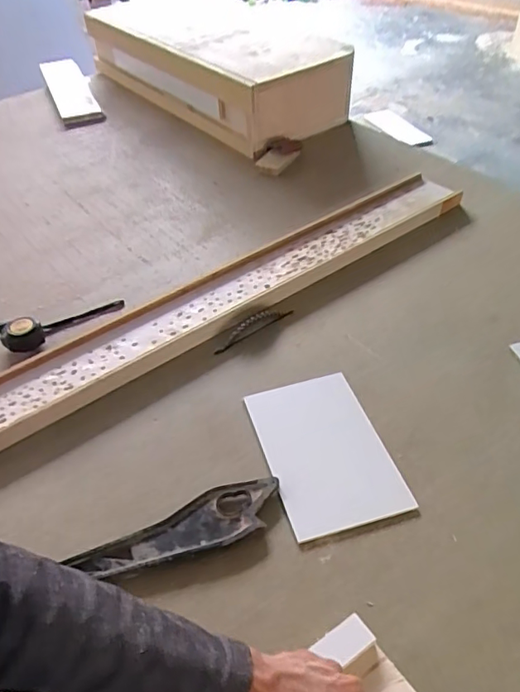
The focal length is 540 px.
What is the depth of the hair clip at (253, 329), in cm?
85.0
